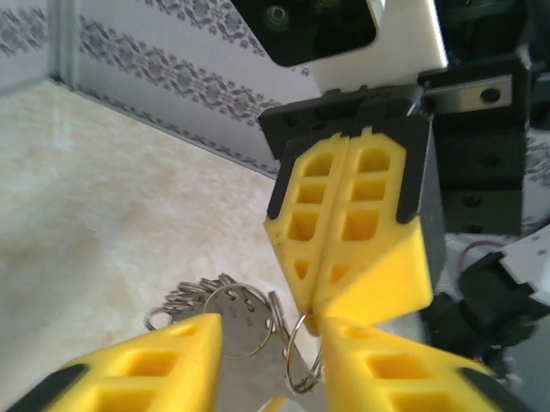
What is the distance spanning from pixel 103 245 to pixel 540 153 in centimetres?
73.5

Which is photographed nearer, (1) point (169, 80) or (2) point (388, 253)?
(2) point (388, 253)

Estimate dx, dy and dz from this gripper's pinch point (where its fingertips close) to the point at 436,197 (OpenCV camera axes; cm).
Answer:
(5.3, -3.8, 1.5)

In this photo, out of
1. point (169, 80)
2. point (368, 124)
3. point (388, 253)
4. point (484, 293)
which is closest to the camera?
point (388, 253)

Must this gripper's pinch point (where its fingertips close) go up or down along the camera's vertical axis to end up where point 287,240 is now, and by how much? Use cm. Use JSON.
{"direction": "up", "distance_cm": 2.4}

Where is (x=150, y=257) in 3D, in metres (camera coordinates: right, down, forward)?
(-0.141, 0.058, 0.402)

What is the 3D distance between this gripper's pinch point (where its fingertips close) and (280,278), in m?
0.36

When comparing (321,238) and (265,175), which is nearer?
(321,238)

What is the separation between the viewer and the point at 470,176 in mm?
130

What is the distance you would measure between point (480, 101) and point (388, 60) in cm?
3.6

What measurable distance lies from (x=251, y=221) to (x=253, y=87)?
0.898 feet

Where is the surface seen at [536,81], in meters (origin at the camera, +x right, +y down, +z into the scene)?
(0.136, -0.065, 0.169)

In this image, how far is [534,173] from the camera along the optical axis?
0.63 m

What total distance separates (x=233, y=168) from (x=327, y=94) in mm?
473

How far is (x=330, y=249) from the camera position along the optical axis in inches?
3.87

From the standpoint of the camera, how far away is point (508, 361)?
47.9 cm

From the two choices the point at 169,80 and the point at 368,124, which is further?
the point at 169,80

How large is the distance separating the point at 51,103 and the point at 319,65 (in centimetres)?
58.2

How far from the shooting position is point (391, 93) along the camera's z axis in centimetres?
12.5

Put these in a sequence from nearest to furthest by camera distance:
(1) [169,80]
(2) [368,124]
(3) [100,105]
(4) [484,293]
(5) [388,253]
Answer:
1. (5) [388,253]
2. (2) [368,124]
3. (4) [484,293]
4. (3) [100,105]
5. (1) [169,80]

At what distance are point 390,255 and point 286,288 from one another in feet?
1.20

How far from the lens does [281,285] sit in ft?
1.46

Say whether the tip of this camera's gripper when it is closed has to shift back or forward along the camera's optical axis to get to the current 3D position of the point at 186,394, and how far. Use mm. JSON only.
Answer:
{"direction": "back", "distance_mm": 28}

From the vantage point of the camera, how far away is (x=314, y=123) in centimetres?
14.2

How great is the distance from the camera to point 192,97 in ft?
2.20

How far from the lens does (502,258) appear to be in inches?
15.47

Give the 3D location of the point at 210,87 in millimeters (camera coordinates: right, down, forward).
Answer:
(-115, -234, 653)
